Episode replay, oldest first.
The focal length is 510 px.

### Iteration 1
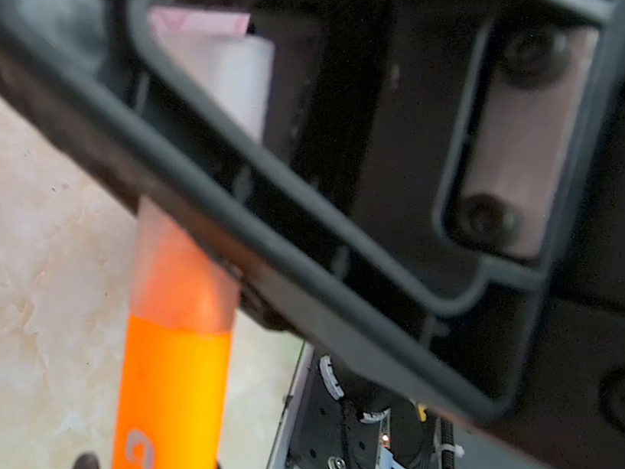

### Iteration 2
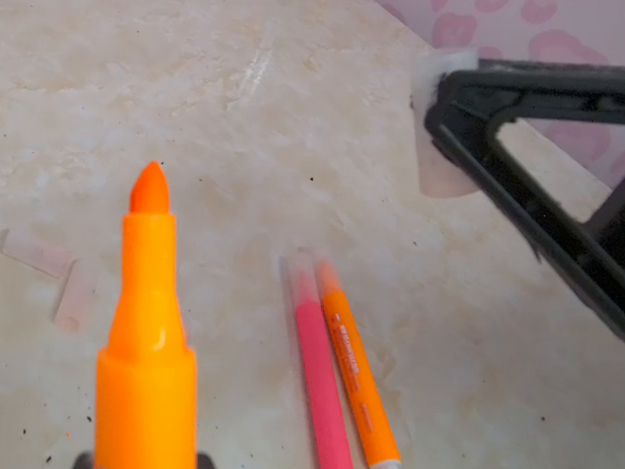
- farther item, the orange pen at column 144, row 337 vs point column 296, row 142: point column 296, row 142
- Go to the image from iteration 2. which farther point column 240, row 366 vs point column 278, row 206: point column 278, row 206
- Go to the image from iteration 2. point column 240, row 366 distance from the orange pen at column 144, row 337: 228 millimeters
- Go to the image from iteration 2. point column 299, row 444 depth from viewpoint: 282 millimeters
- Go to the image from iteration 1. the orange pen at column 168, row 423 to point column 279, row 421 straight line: 389 millimeters
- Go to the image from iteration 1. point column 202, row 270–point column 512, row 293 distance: 42 millimeters
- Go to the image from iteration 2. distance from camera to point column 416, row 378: 353 millimeters
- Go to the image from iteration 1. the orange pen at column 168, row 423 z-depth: 65 millimeters
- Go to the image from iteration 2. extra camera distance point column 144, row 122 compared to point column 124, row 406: 307 millimeters
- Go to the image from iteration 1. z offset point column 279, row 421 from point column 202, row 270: 370 millimeters
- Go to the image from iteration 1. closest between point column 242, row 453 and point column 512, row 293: point column 512, row 293
